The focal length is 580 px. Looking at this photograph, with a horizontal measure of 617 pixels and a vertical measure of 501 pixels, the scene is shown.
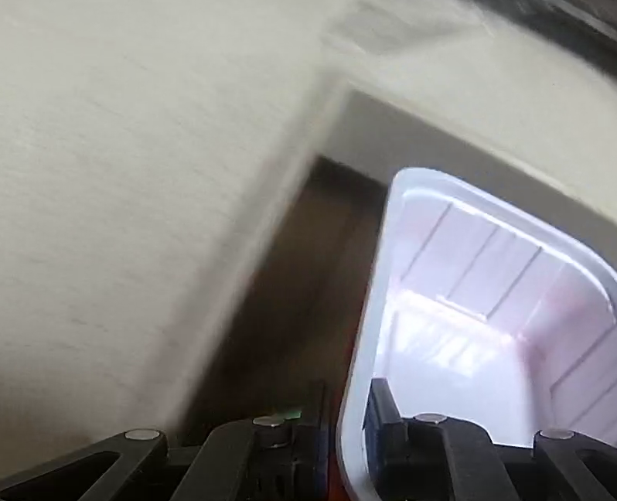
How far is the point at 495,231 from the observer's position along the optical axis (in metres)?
0.219

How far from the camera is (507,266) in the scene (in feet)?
0.733

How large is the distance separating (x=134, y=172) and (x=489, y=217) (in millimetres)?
142

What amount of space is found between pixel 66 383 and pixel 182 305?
0.049m

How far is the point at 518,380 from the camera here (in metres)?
0.215

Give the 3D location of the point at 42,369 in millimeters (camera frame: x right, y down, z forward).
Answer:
(-85, 37, 167)

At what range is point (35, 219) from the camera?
7.78 inches

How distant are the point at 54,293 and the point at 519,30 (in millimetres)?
380

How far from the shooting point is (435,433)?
3.98 inches

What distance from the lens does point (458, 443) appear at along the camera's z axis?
93 millimetres

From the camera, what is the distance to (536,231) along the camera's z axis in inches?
8.58

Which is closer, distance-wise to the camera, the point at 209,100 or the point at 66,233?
the point at 66,233

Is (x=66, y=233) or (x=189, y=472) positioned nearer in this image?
(x=189, y=472)

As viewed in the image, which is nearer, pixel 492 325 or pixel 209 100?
pixel 492 325

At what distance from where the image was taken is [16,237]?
0.191 m

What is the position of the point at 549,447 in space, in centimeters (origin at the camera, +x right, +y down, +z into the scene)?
(4.0, 3.3, 8.7)

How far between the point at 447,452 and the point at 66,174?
0.183m
